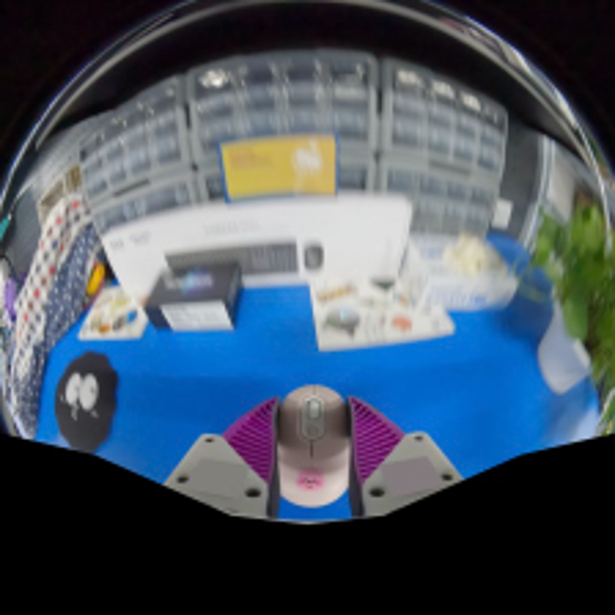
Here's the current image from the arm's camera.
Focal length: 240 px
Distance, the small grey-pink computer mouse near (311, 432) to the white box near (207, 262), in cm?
32.2
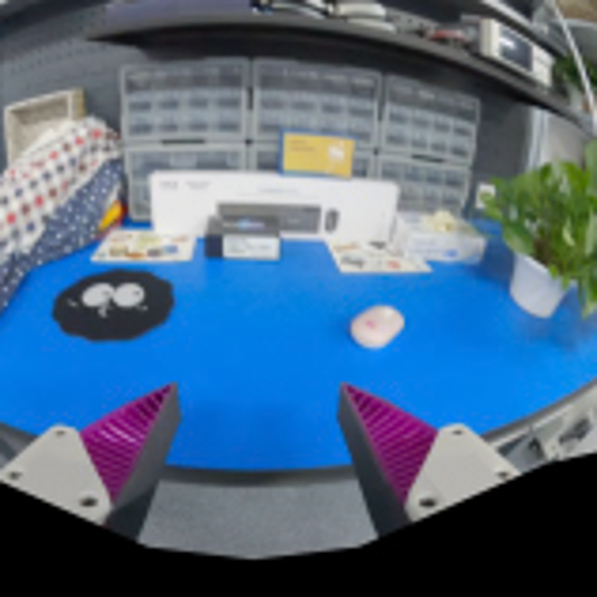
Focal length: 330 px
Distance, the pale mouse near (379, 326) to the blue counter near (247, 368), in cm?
19.0
